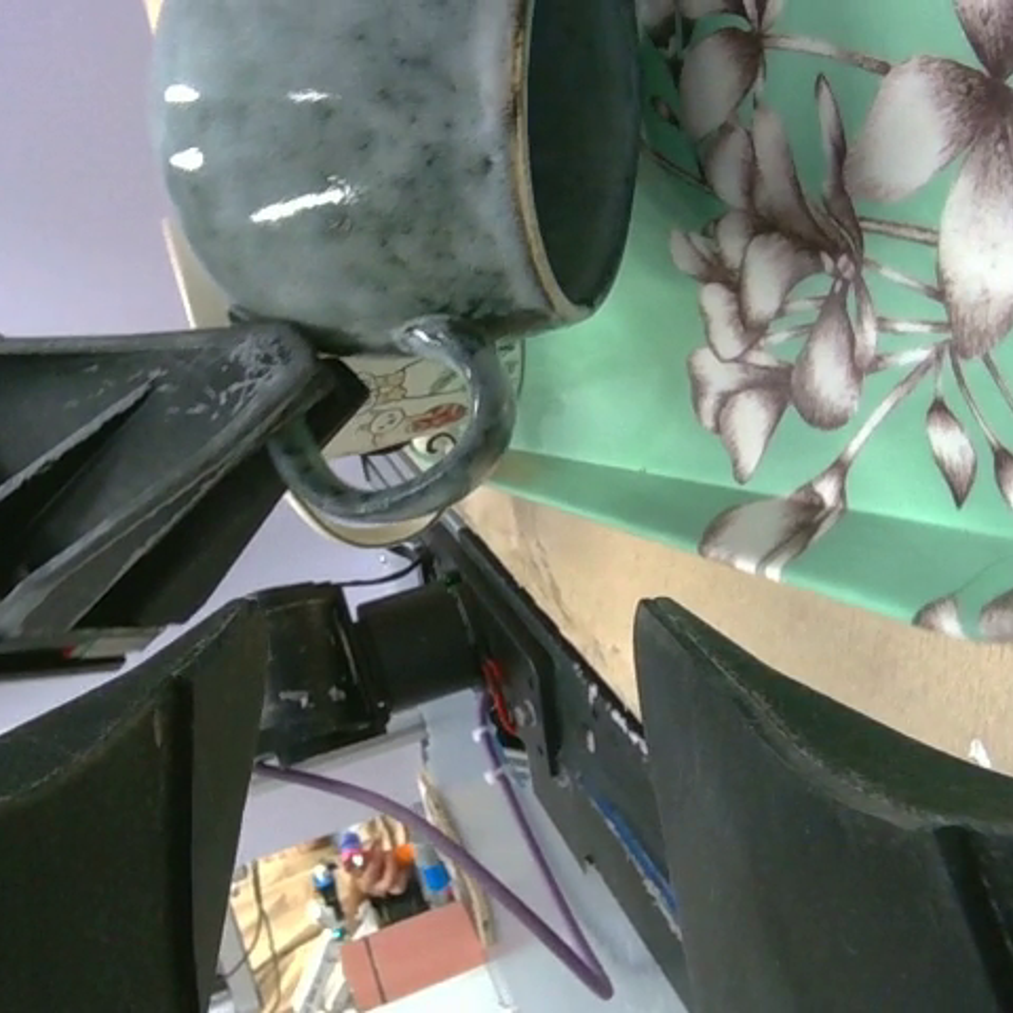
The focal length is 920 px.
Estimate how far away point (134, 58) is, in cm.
59.9
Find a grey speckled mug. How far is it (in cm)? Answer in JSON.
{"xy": [395, 138], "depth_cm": 15.3}
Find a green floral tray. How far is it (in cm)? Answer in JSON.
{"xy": [887, 391], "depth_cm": 16.4}
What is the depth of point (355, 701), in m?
0.469
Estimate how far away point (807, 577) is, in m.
0.178
